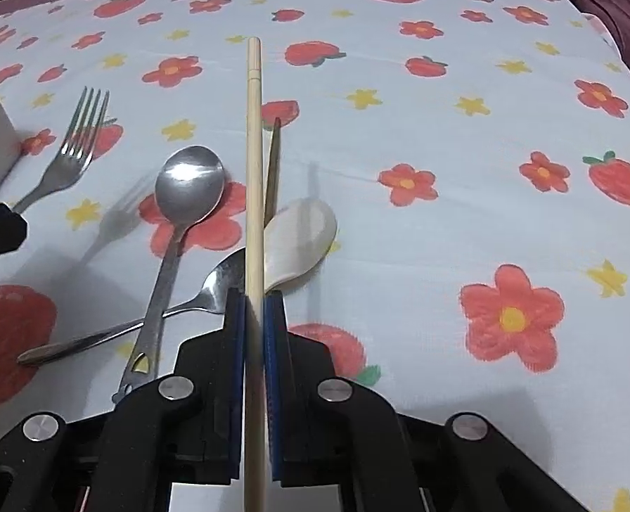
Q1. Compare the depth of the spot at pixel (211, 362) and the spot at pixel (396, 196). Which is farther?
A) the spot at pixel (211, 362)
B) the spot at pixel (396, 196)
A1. B

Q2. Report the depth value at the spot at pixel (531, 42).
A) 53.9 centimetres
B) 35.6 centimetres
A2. B

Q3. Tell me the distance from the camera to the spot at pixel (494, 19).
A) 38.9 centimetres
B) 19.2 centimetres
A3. A

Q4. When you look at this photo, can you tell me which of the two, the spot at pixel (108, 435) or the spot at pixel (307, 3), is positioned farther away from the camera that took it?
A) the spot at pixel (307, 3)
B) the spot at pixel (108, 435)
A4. A

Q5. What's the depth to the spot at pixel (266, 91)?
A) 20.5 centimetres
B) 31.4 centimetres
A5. B

